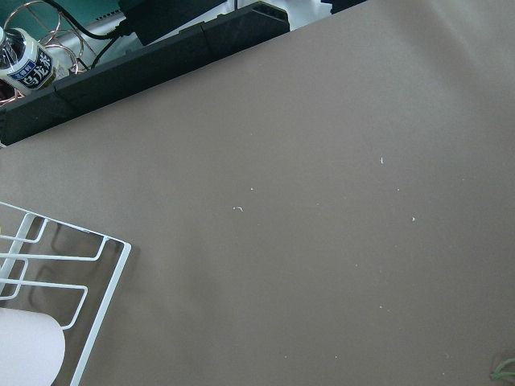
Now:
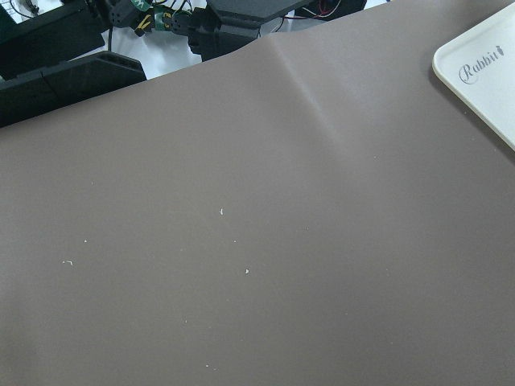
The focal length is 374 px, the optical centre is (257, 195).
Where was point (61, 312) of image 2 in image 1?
[238, 253]
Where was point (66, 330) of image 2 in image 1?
[244, 269]
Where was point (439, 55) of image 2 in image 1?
out of view
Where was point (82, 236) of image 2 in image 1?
[248, 184]
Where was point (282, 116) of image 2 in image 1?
[437, 60]
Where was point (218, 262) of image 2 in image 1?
[383, 210]
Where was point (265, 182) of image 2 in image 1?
[425, 130]
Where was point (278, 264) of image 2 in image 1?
[446, 213]
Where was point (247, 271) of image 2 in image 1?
[413, 218]
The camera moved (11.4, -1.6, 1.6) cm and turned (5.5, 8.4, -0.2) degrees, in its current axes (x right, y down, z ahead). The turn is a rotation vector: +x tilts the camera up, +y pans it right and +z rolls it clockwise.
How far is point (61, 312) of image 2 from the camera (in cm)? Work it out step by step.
In image 1: (238, 253)
Lens distortion: small
With the camera's turn undone = (238, 253) rotated by (-5.5, -8.4, 0.2) degrees = (181, 292)
Parallax in x = 181 - 61 = 120 px
Pixels from centre = 181 - 257 = -76 px
Depth = (focal length * move right - pixels from centre * move ahead) / parallax = (374 * 11.4 - (-76) * 1.6) / 120 = (4263.6 - (-121.6)) / 120 = 4385.2 / 120 = 36.5 cm
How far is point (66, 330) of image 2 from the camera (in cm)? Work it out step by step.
In image 1: (244, 269)
Lens distortion: small
With the camera's turn undone = (244, 269) rotated by (-5.5, -8.4, 0.2) degrees = (187, 309)
Parallax in x = 187 - 66 = 121 px
Pixels from centre = 187 - 257 = -70 px
Depth = (focal length * move right - pixels from centre * move ahead) / parallax = (374 * 11.4 - (-70) * 1.6) / 121 = (4263.6 - (-112)) / 121 = 4375.6 / 121 = 36.2 cm
